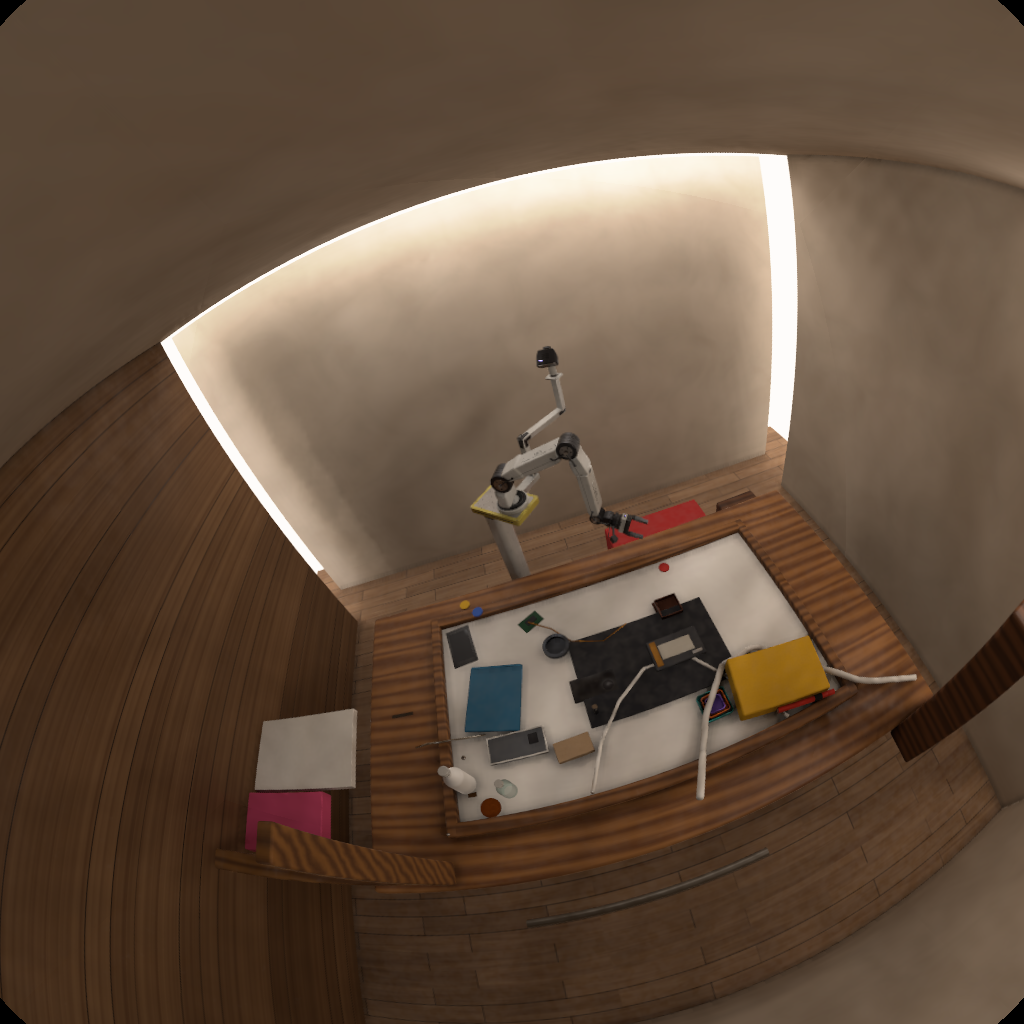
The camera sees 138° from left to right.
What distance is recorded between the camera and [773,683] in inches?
42.89

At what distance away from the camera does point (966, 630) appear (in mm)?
1128

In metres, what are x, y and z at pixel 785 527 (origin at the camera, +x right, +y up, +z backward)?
(1.187, -0.067, -1.585)

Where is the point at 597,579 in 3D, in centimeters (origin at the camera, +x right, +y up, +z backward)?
(34.1, -26.9, -166.0)

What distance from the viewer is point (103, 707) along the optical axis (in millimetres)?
791

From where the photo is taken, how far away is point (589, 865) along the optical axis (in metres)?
0.911

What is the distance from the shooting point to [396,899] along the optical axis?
1.413 m

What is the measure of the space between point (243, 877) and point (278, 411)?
93.58 inches

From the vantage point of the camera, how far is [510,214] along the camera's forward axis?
177.2 cm

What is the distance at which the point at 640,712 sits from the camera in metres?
1.223

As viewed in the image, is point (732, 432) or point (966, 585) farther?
point (732, 432)

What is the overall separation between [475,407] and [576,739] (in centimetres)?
186.1

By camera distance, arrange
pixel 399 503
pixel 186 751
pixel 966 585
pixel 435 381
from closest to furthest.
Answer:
pixel 186 751 → pixel 966 585 → pixel 435 381 → pixel 399 503

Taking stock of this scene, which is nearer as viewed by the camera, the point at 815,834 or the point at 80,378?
the point at 80,378

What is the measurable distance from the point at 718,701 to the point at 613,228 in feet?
7.323

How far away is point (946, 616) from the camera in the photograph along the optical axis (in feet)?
4.174

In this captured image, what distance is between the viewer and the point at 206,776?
108.8cm

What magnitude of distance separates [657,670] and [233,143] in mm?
1542

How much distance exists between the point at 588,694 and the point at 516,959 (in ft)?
4.496

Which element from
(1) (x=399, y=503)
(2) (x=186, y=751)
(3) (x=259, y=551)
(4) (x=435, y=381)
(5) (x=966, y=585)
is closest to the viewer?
(2) (x=186, y=751)

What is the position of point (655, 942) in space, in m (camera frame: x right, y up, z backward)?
(0.598, -1.794, -1.045)

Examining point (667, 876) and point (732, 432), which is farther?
point (732, 432)

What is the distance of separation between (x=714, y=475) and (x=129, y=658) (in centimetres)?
359.5
